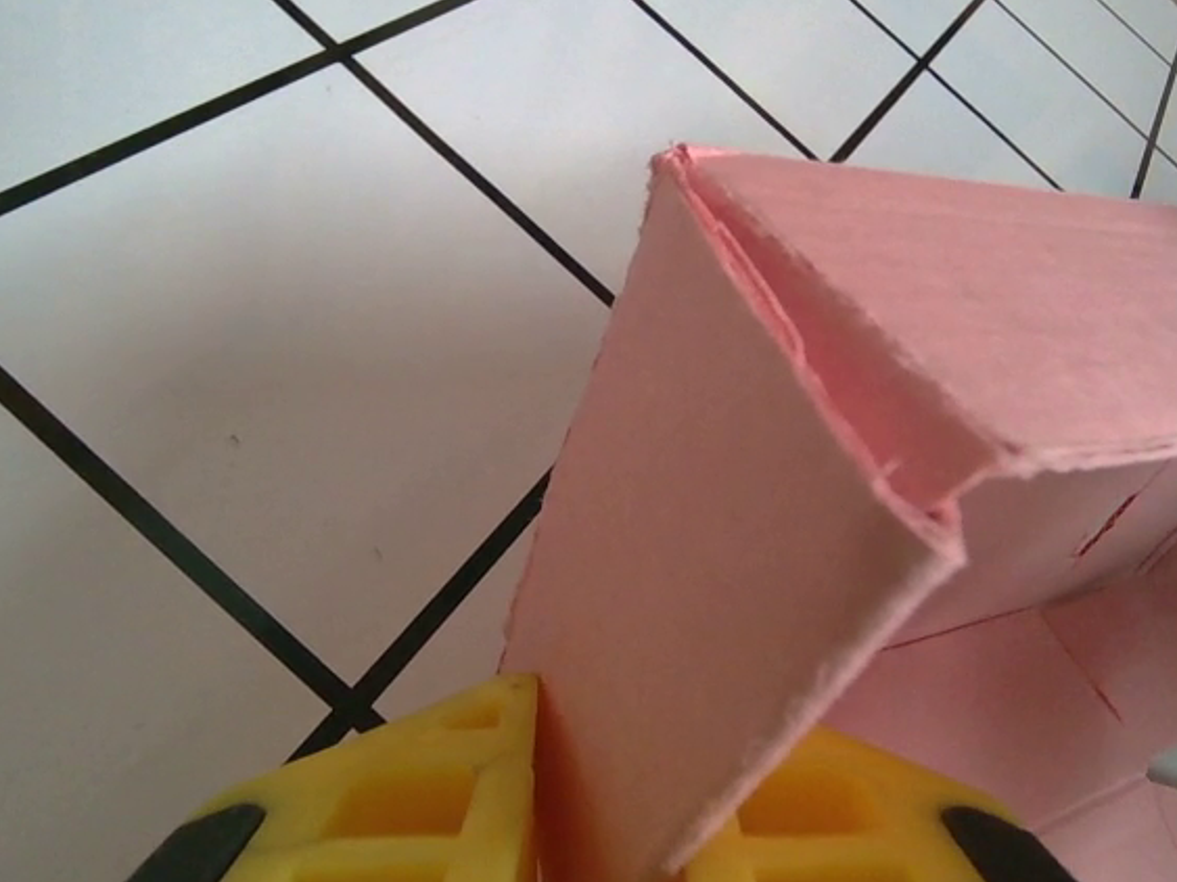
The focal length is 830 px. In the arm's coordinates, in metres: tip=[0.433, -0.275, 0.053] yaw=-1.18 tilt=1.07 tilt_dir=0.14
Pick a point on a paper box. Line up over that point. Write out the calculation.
Paper box: at (757, 479)
Where the gripper would land: (598, 719)
Error right in the picture: about -0.009 m (as if seen from straight overhead; perspective puts the point's pixel right of the landing spot)
Error up in the picture: about 0.008 m
Picture right, in the arm's axes = (cos(yaw), sin(yaw)) = (cos(-1.18), sin(-1.18)) = (0.381, -0.925)
Picture up, in the arm's axes = (-sin(yaw), cos(yaw)) = (0.925, 0.381)
Move = error right * picture right + error up * picture up = -0.009 * (0.381, -0.925) + 0.008 * (0.925, 0.381) = (0.004, 0.011) m
Target = tip + move = (0.433, -0.275) + (0.004, 0.011) = (0.437, -0.264) m
Distance to move = sqrt(0.004^2 + 0.011^2) = 0.012 m
Already lined up (within 0.02 m)? 0.012 < 0.02, so yes
